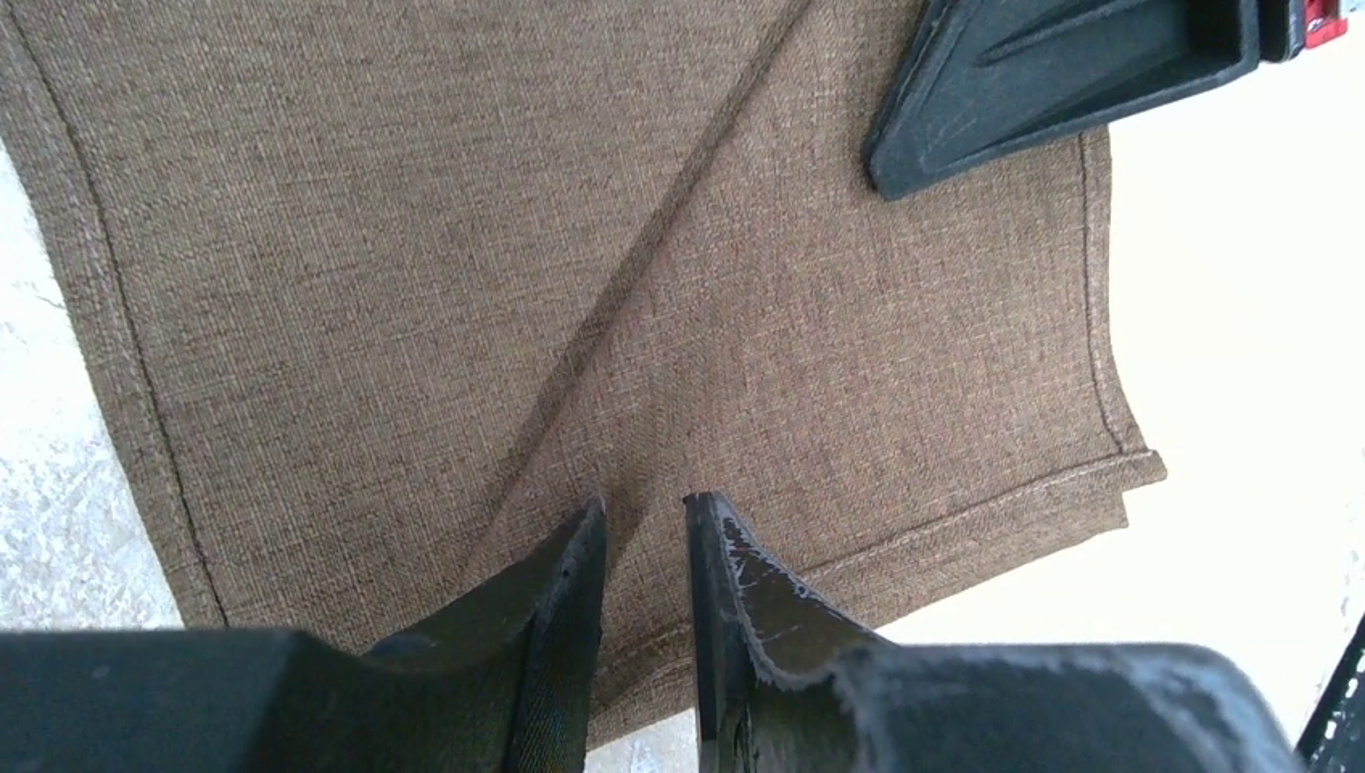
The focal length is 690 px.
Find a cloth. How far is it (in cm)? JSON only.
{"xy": [490, 264], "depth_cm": 15.4}
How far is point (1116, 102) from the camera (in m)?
0.157
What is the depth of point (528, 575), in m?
0.102
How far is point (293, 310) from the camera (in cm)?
14.1
